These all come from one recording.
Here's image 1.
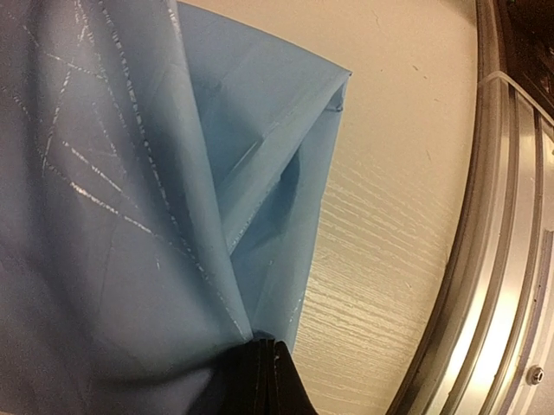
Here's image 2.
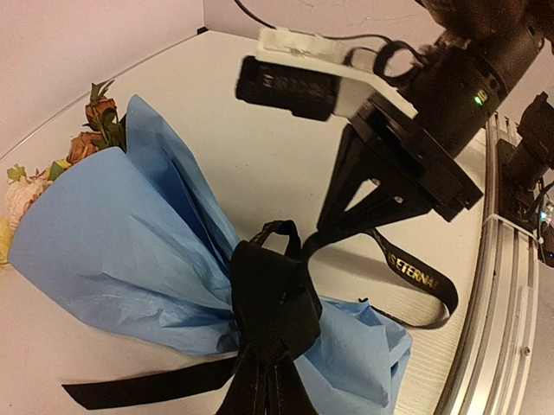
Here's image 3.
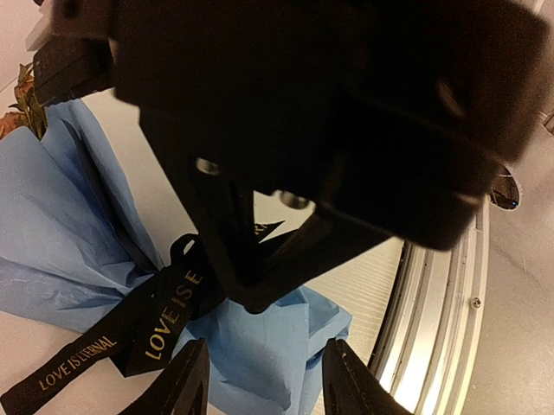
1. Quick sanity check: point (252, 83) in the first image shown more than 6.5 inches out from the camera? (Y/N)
N
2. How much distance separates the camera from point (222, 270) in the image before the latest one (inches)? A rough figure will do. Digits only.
8
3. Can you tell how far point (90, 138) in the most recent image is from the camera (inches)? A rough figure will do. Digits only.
8
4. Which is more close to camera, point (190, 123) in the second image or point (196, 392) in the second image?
point (196, 392) in the second image
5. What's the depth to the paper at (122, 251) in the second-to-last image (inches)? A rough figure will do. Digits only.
7
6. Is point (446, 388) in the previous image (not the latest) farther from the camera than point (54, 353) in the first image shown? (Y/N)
Y
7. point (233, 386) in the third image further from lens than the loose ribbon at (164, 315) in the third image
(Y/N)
N
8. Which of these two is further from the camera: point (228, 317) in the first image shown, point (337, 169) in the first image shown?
point (337, 169) in the first image shown
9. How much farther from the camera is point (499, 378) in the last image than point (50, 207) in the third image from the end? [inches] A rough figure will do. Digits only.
3
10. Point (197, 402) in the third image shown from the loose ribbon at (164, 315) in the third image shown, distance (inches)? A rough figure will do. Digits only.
3
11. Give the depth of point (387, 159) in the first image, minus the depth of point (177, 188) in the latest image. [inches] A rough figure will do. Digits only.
2
